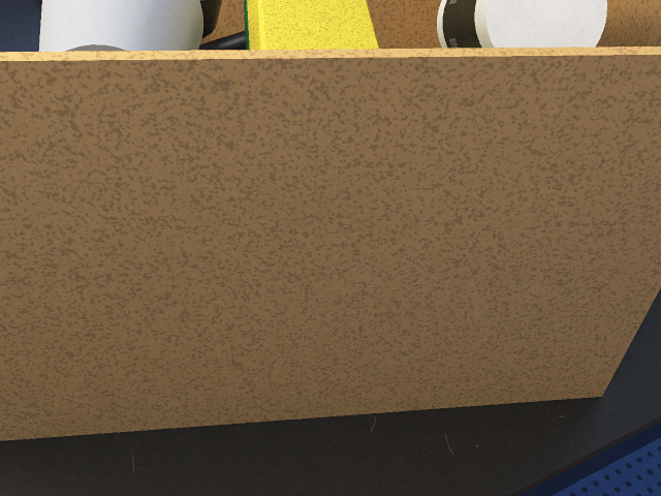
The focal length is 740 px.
point (214, 199) observed depth - 0.29 meters
camera-to-point (410, 473) distance - 0.38 meters
the bottle at (521, 23) to point (410, 473) straight line - 0.23 meters
the bottle at (521, 23) vs point (21, 404) nearer - the bottle at (521, 23)
